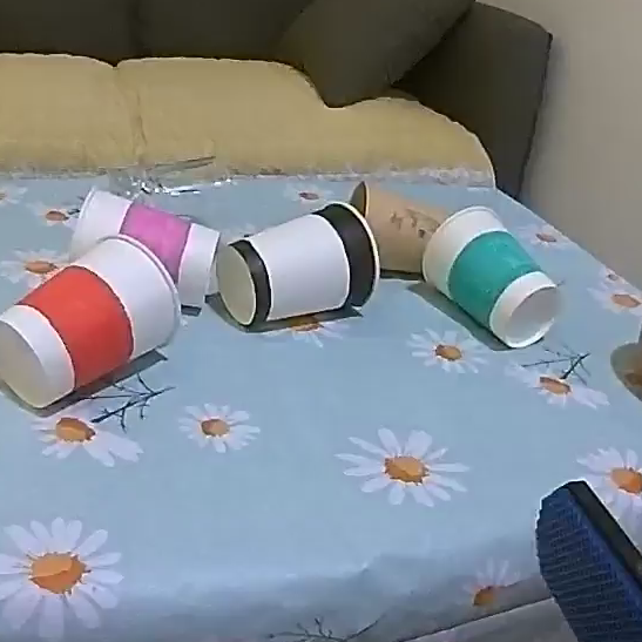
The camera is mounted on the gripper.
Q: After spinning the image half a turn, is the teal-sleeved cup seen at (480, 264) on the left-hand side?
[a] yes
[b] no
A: a
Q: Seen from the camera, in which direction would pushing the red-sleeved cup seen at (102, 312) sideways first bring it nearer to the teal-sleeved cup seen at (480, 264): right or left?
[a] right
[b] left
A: a
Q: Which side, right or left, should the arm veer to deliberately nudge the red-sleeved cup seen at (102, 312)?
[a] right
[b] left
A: b
